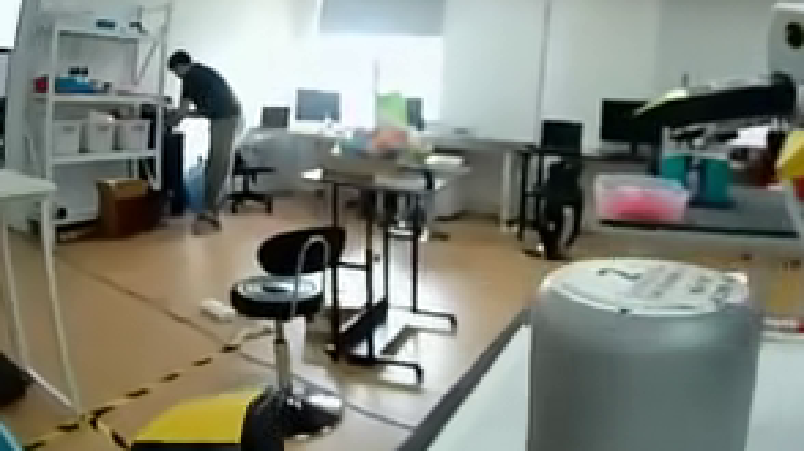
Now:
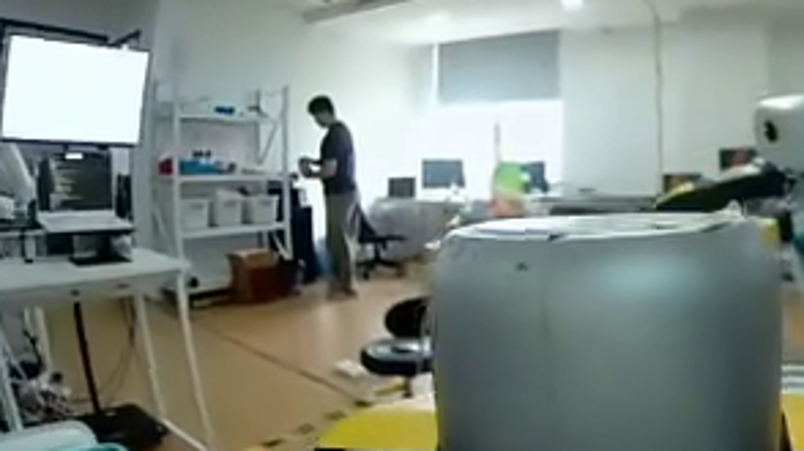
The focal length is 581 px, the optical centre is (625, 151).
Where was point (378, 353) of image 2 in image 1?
[249, 293]
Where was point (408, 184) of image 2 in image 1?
[282, 114]
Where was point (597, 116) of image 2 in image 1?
[480, 57]
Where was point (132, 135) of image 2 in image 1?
[7, 39]
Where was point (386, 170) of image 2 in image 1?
[261, 99]
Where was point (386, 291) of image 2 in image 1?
[253, 225]
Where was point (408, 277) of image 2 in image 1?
[277, 212]
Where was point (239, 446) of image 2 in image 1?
[104, 398]
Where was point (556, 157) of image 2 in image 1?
[434, 96]
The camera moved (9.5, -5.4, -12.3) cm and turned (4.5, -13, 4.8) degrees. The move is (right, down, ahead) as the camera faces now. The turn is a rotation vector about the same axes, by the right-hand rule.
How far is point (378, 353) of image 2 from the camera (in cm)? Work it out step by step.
Same point in image 1: (249, 293)
Lens distortion: too large to triangulate
Depth by eye ≈ 168.6 cm
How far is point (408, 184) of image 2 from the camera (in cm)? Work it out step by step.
Same point in image 1: (282, 114)
Lens distortion: too large to triangulate
Depth by eye ≈ 536.2 cm
